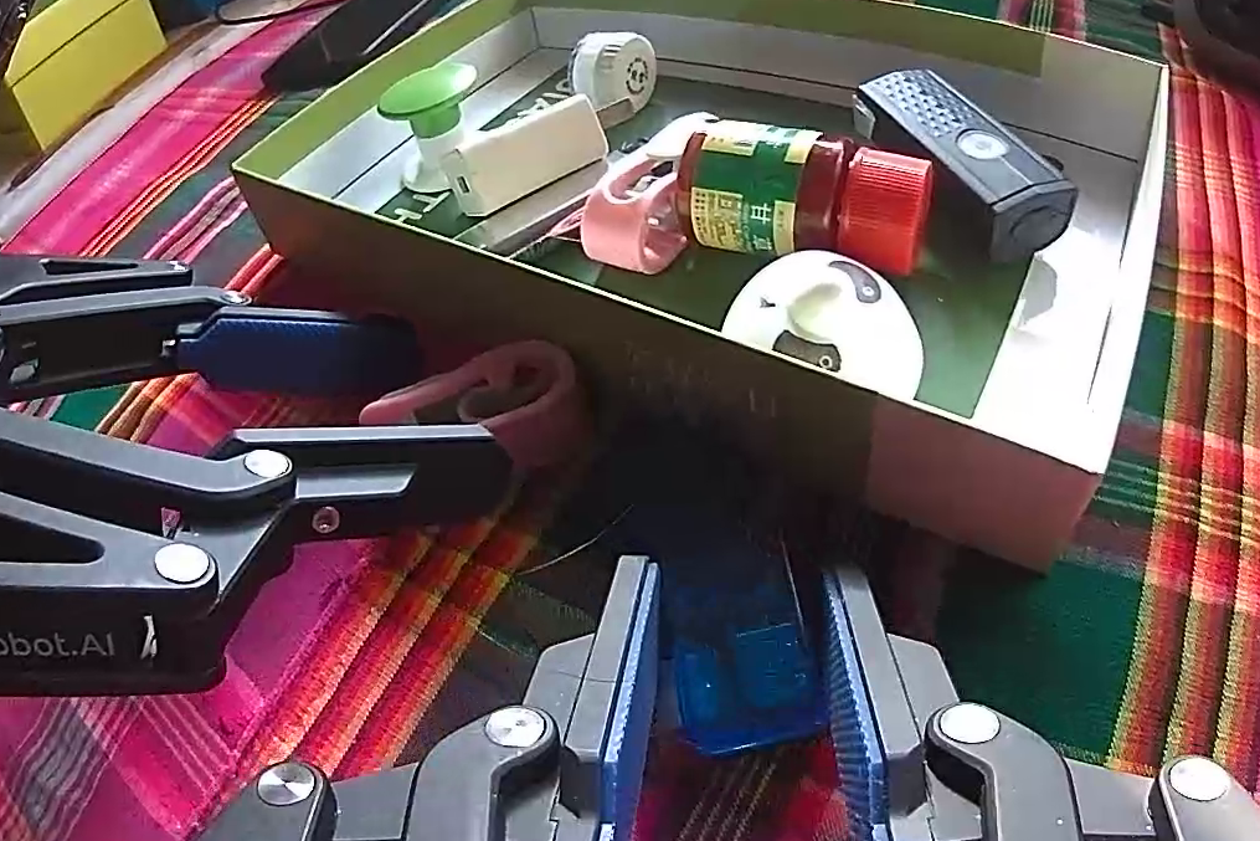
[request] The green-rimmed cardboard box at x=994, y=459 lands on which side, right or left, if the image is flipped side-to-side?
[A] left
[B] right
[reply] [A]
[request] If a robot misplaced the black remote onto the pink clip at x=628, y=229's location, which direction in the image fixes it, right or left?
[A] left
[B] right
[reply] [B]
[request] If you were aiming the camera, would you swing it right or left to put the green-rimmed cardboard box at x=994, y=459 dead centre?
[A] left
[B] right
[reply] [B]
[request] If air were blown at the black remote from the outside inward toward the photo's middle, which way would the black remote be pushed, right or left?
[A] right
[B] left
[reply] [B]
